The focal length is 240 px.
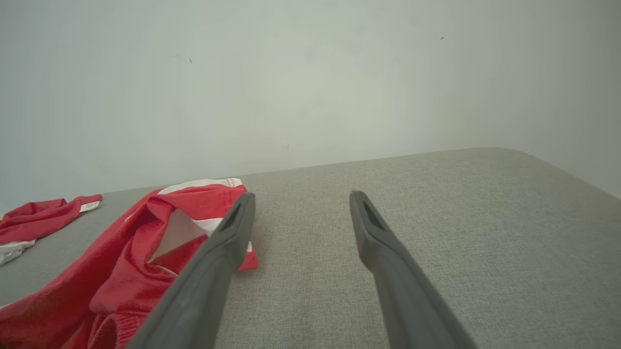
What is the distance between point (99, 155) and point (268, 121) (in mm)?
537

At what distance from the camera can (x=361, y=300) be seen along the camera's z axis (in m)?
0.204

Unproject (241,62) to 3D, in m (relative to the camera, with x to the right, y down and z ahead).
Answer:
(-0.166, -0.307, 0.552)

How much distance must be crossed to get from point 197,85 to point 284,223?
47.9 centimetres

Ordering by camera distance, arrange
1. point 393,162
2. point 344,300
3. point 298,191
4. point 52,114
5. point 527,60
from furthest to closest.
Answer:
point 52,114 → point 527,60 → point 393,162 → point 298,191 → point 344,300

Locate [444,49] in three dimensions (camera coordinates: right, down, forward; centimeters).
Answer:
(29.1, -31.6, 51.3)

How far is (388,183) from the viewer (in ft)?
1.199

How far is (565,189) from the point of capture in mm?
300

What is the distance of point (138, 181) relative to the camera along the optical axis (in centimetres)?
72.1

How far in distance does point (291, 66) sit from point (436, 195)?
43.3cm

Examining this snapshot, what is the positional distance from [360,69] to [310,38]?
0.130m

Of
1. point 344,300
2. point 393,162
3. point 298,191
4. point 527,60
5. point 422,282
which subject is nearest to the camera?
point 422,282

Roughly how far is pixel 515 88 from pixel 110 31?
96.5 centimetres

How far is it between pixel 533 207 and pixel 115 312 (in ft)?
1.406

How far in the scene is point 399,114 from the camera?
58.0 centimetres

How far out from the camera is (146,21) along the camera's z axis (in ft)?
1.724

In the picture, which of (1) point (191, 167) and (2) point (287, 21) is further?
(1) point (191, 167)

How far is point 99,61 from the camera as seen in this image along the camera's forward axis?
0.570 metres

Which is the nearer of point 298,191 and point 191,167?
point 298,191

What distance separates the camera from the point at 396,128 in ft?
1.948

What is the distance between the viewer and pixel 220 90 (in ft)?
1.911

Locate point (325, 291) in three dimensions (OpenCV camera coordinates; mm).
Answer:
(12, 90, 217)

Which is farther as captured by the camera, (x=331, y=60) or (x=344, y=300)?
(x=331, y=60)
